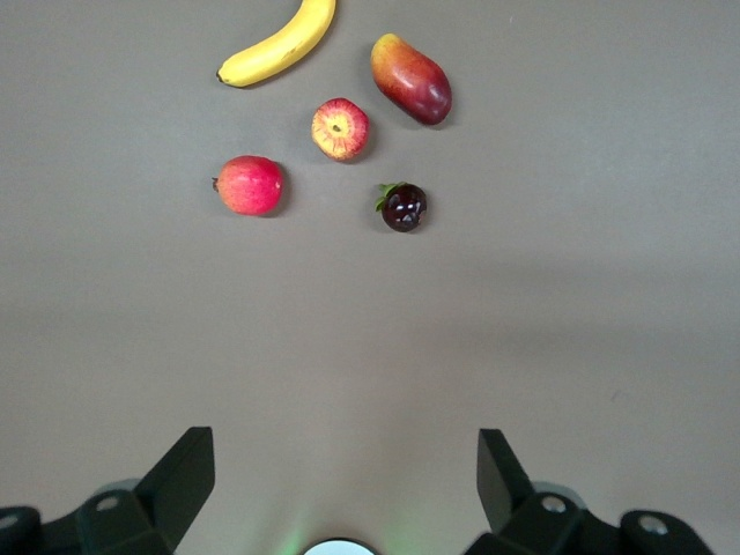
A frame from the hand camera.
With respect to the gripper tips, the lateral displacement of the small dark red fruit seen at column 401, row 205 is 4 cm right.
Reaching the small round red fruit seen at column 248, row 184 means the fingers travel 14 cm left, 15 cm up and 39 cm forward.
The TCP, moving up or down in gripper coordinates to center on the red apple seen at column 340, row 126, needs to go 21 cm up.
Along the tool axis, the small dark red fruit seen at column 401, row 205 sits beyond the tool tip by 40 cm.
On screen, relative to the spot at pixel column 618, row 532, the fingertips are higher.
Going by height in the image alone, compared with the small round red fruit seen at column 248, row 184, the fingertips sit lower.
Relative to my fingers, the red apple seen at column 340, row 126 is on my left.
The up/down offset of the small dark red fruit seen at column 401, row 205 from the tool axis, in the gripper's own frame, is 12 cm up.
